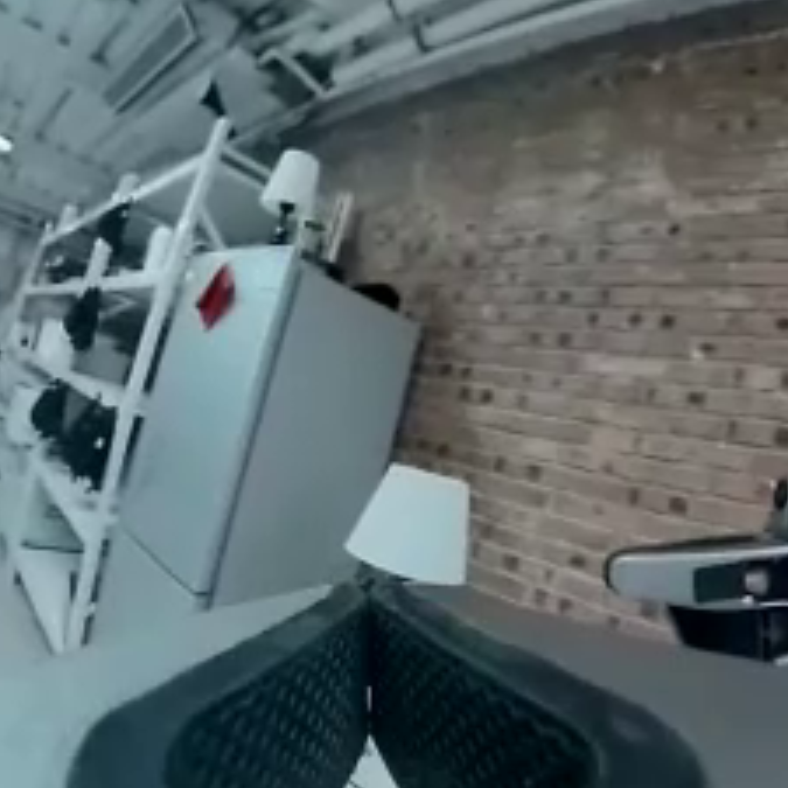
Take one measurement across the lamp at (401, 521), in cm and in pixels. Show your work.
True span ≈ 19.4 cm
Edge pixels: (363, 512), (469, 538)
Apparent span = √((469 − 363)² + (538 − 512)²) = 109 px
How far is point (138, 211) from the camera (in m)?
2.359
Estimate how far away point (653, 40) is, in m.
1.371
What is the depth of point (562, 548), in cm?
116.7
